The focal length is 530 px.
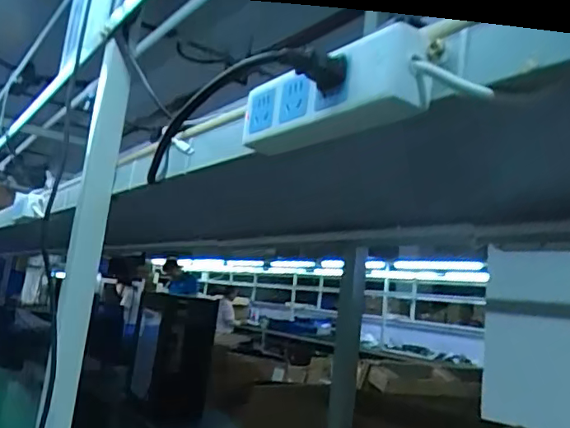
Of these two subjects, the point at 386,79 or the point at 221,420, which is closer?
the point at 386,79

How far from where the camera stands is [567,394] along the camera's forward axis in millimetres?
1908

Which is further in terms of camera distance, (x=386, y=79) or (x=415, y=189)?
(x=415, y=189)

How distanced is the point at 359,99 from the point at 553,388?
6.462 feet

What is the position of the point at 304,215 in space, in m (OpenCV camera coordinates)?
(0.036, 0.002, 0.997)

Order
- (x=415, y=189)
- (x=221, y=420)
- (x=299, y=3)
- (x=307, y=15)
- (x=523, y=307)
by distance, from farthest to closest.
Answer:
(x=523, y=307) → (x=221, y=420) → (x=415, y=189) → (x=307, y=15) → (x=299, y=3)

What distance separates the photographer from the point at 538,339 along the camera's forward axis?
1.888 meters

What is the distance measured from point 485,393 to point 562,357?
0.311 meters

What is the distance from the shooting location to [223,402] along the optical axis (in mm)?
1661

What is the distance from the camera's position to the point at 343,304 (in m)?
1.163

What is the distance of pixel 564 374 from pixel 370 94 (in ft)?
6.373

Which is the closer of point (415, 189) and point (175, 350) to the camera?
point (415, 189)

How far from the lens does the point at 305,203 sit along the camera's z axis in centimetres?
93.1

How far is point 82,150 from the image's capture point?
258.9 cm

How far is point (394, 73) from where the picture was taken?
1.034 ft

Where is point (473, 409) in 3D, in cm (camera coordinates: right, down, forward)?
(72.9, 75.8, 205.0)

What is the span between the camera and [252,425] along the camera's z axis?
5.835 feet

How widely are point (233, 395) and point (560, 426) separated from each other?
121.8 cm

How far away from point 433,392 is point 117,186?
162.0cm

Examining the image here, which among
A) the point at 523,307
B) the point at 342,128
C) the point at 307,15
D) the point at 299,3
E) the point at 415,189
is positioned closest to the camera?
the point at 299,3

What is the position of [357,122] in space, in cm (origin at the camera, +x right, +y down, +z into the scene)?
(4.9, -6.2, 35.9)

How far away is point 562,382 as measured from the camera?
6.232ft

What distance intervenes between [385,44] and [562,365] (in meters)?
1.931
